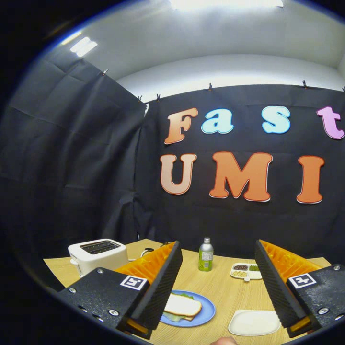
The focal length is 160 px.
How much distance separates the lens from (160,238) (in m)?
1.188

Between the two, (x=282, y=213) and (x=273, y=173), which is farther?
(x=273, y=173)

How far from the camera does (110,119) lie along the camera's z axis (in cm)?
123.9

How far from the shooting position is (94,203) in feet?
3.538

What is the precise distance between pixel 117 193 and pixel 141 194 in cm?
20.3

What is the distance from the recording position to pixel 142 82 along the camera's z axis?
2.475 metres

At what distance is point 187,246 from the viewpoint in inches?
39.20

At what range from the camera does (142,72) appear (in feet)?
8.684

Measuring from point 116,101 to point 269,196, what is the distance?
4.940ft

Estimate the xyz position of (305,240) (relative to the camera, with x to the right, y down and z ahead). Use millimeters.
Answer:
(717, 457, 568)

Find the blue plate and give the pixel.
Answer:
(204, 313)

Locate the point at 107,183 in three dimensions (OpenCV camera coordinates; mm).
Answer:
(-539, 95, 1199)

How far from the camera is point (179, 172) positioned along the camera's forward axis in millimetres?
1132

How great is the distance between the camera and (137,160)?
1.402 meters

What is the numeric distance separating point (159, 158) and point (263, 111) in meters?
0.883

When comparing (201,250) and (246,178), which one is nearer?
(201,250)

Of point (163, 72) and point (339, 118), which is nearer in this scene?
point (339, 118)

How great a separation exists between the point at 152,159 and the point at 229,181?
0.688m
